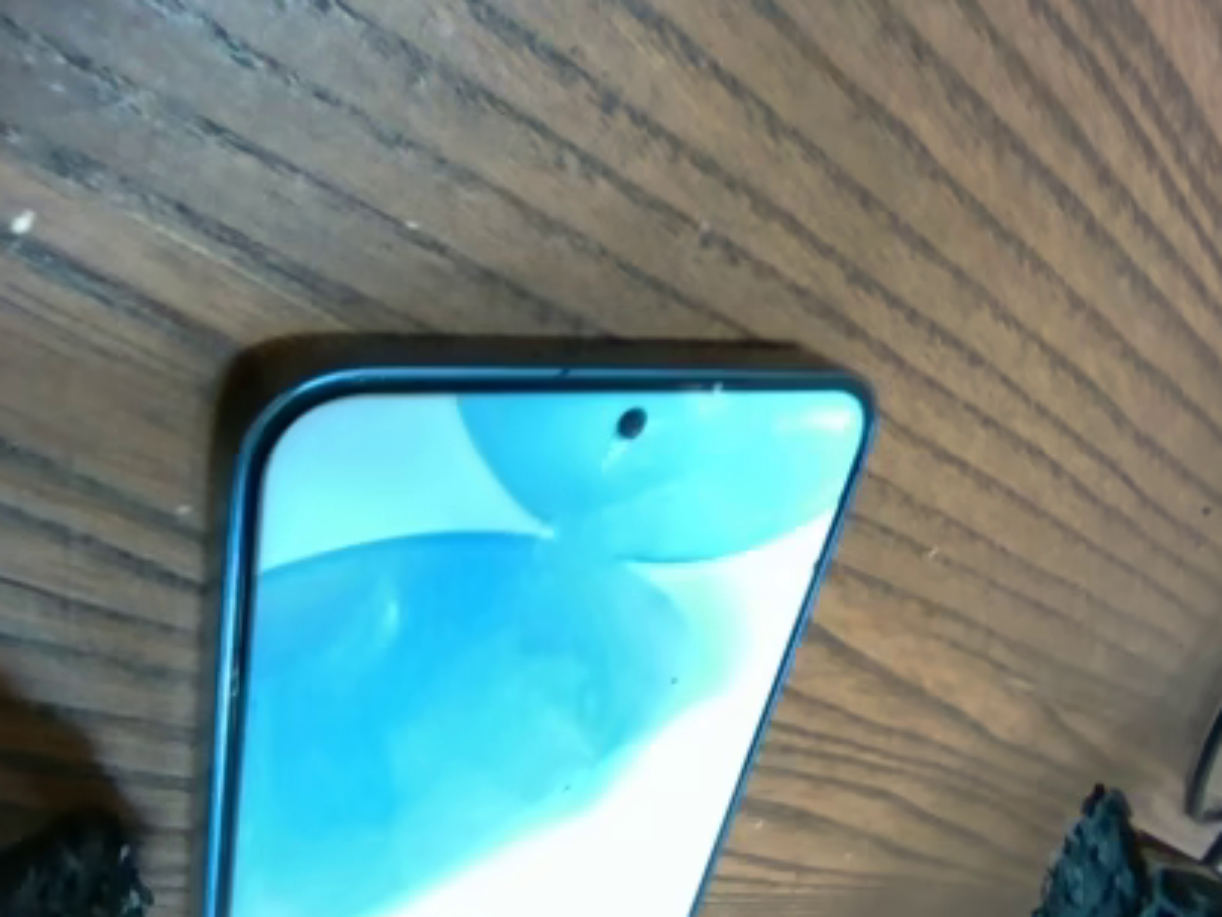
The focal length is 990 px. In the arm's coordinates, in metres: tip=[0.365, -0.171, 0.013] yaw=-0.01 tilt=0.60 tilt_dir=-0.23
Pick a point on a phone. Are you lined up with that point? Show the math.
Phone: pixel (530, 540)
Going straight down, the gripper lands at: (501, 742)
Gap right in the image ≈ 0.005 m
Gap up in the image ≈ 0.026 m
Image right, in the arm's axes = (cos(yaw), sin(yaw)) = (cos(-0.01), sin(-0.01)) = (1.000, -0.010)
Image up, in the arm's axes = (-sin(yaw), cos(yaw)) = (0.010, 1.000)
Move = gap right × image right + gap up × image up = 0.005 × (1.000, -0.010) + 0.026 × (0.010, 1.000) = (0.005, 0.026) m
Goal = tip + move = (0.365, -0.171) + (0.005, 0.026) = (0.370, -0.145) m
Length of the move = √(0.005² + 0.026²) = 0.026 m
Lined up (within 0.02 m)? 0.026 ≥ 0.02, so no
